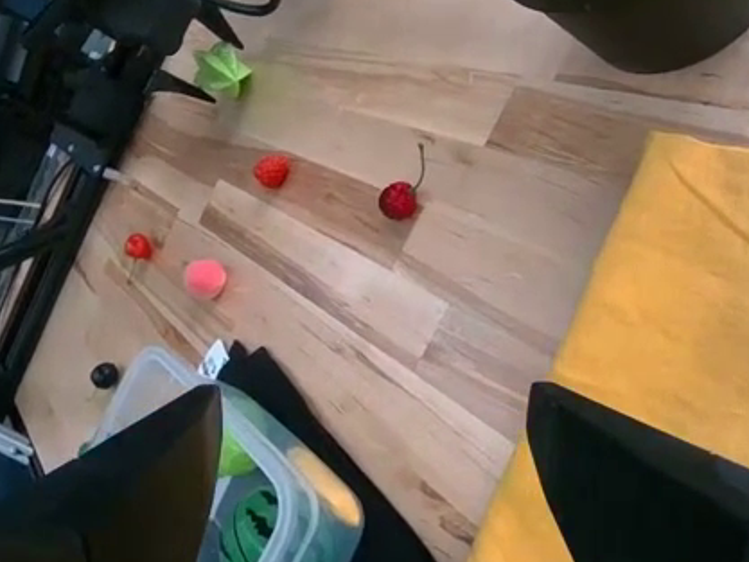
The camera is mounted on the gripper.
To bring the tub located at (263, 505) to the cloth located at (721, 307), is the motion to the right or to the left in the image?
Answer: right
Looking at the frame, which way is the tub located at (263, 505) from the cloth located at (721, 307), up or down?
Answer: down
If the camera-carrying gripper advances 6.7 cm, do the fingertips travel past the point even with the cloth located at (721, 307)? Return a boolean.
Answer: false
